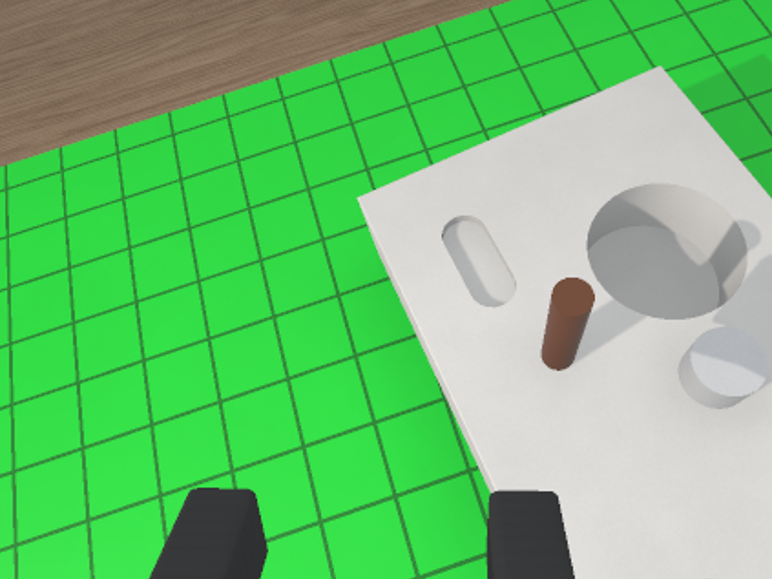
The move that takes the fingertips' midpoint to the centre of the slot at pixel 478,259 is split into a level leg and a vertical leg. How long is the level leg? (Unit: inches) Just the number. 3
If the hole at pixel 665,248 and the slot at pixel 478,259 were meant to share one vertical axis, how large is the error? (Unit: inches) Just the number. 2
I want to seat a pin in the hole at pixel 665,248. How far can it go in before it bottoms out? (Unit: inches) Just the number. 1
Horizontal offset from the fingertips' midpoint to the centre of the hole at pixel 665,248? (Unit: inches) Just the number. 4
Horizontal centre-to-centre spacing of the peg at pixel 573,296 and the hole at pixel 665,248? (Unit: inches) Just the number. 2
